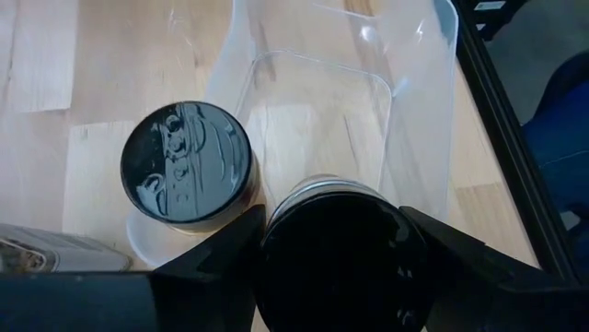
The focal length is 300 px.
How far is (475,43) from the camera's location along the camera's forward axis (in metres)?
0.273

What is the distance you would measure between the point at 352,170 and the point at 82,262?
0.175 m

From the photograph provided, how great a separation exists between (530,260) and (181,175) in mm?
249

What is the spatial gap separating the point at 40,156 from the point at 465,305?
26.8 centimetres

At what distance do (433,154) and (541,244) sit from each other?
101 millimetres

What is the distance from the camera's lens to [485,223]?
0.731 ft

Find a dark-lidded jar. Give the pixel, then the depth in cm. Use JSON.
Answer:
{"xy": [336, 254], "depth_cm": 7.8}

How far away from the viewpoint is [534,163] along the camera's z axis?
23.7cm

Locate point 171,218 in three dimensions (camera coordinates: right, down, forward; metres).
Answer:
(-0.040, 0.016, 0.095)

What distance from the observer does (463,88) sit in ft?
0.857

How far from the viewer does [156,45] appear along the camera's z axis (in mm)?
249

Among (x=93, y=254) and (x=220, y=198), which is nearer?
(x=220, y=198)

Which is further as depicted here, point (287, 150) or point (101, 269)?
point (287, 150)

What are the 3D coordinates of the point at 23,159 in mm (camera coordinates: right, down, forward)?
(-195, -7, 210)

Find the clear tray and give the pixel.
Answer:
[404, 101]

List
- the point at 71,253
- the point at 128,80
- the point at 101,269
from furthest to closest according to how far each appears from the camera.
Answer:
1. the point at 128,80
2. the point at 101,269
3. the point at 71,253

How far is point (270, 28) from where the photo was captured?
264mm

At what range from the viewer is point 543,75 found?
1270 mm

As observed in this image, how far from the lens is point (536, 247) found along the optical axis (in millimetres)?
220
